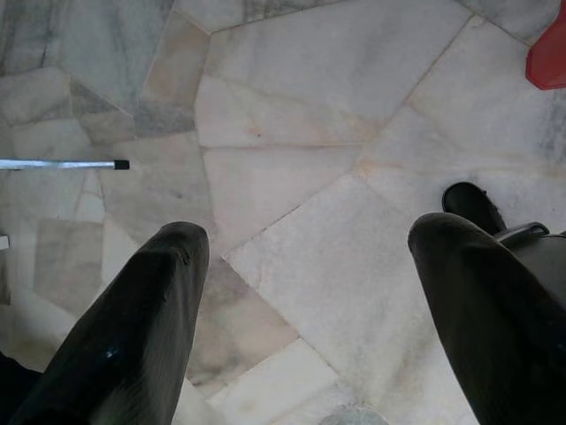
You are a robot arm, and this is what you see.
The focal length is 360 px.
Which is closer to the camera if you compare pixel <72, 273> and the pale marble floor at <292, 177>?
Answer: The pale marble floor at <292, 177>.
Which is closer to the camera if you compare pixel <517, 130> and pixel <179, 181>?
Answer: Pixel <517, 130>.
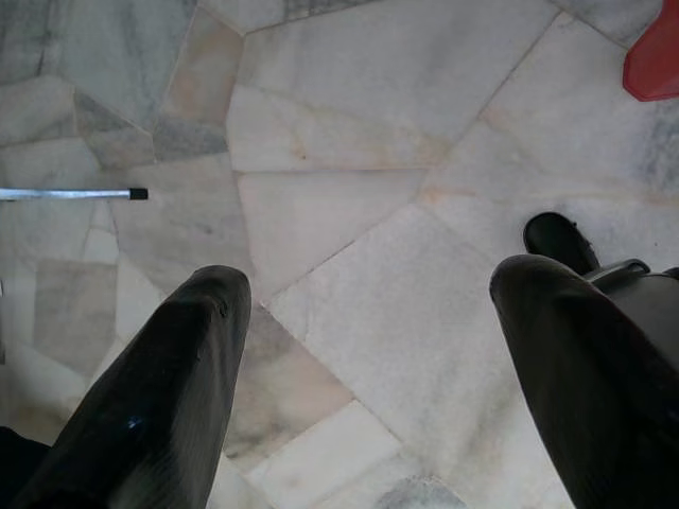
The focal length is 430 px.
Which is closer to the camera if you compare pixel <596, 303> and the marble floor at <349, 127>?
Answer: Pixel <596, 303>.
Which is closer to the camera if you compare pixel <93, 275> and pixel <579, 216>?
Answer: Pixel <579, 216>.
